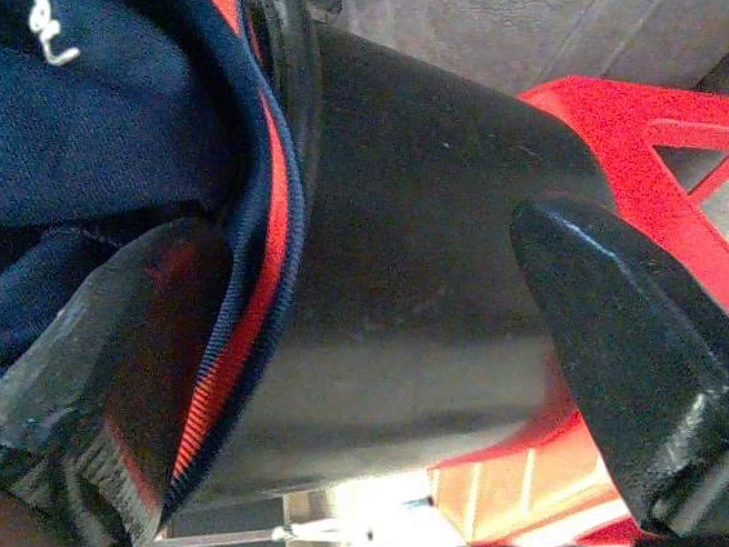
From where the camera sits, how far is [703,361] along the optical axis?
0.203 feet

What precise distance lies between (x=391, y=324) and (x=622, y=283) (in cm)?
13.0

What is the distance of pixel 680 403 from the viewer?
64 millimetres

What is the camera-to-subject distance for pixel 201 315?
95 millimetres

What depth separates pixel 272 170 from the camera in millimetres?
110

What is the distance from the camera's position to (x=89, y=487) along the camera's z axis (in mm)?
61

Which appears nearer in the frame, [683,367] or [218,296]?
[683,367]

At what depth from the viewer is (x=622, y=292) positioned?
0.240 feet

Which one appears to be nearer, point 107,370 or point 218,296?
point 107,370

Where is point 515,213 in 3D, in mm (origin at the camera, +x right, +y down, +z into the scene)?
(31, -12, 108)

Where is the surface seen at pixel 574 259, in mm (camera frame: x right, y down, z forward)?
(34, -2, 85)

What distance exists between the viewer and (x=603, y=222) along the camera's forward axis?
8.3cm

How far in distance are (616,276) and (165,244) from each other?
0.069 meters

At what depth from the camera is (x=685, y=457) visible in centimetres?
6.4

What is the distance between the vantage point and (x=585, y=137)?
354 mm

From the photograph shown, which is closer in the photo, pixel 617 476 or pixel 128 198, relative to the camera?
pixel 617 476

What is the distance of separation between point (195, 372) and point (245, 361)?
18 millimetres

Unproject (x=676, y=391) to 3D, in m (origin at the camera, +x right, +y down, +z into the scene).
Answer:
(0.038, 0.014, 0.065)

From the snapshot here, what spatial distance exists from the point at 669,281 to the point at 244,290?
78 mm

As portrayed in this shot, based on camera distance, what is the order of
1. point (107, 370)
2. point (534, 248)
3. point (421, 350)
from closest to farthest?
1. point (107, 370)
2. point (534, 248)
3. point (421, 350)

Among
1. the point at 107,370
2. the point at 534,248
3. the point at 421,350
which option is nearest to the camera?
the point at 107,370

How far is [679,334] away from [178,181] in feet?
0.312
